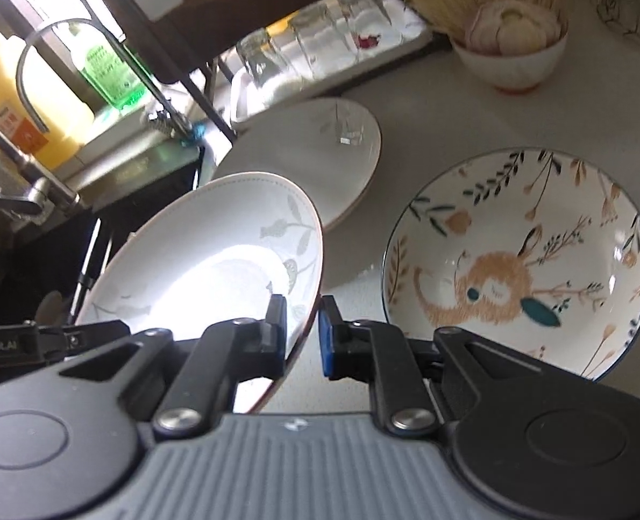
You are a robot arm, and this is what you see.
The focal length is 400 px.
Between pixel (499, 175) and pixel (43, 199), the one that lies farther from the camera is pixel (43, 199).
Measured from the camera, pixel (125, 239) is 599 millimetres away.
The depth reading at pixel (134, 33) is 336 millimetres.
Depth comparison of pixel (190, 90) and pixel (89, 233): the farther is pixel (89, 233).
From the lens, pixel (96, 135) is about 644 millimetres away.
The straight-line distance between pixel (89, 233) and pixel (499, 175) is 612 millimetres.
